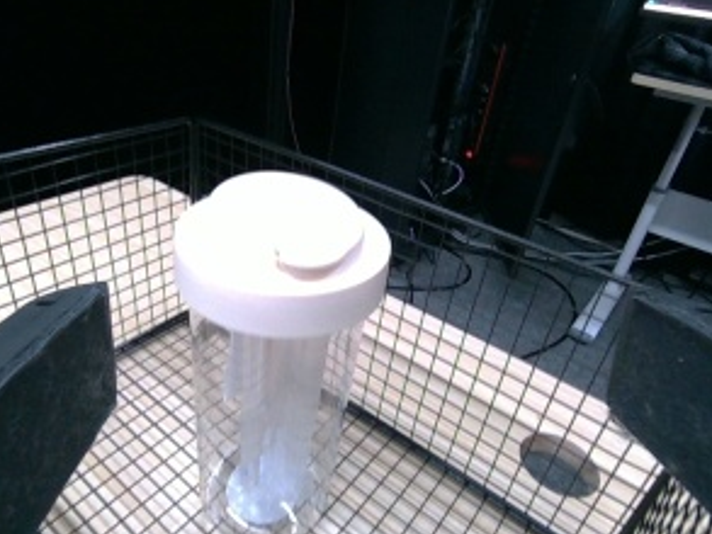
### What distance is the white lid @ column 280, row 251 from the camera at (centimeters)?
17.8

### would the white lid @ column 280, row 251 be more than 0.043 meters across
yes

